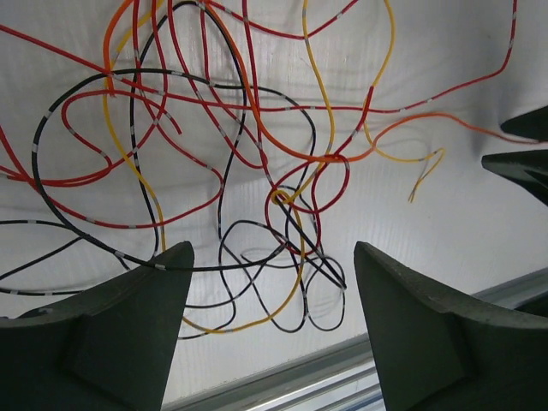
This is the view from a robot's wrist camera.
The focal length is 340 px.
The camera is separated from pixel <235, 12> by 5.5 in.
distance from pixel <415, 263> to pixel <408, 144> is roughly 4.2 in
The estimated depth of pixel <408, 144> from the camera is 8.1 in.
From the camera's viewpoint, the farther of pixel <206, 181> and pixel <415, 263> is pixel <415, 263>.
Pixel <314, 44> has a depth from the camera of 6.2 in.
Measured from the camera, pixel <455, 20> is 7.0 in away.
The z-distance from the camera to pixel <102, 253> is 6.6 in.
